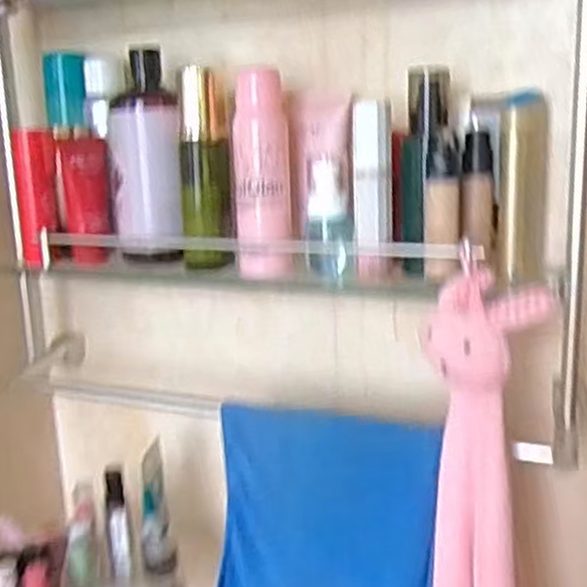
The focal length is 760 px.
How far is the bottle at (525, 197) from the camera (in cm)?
55.4
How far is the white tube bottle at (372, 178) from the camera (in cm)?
55.5
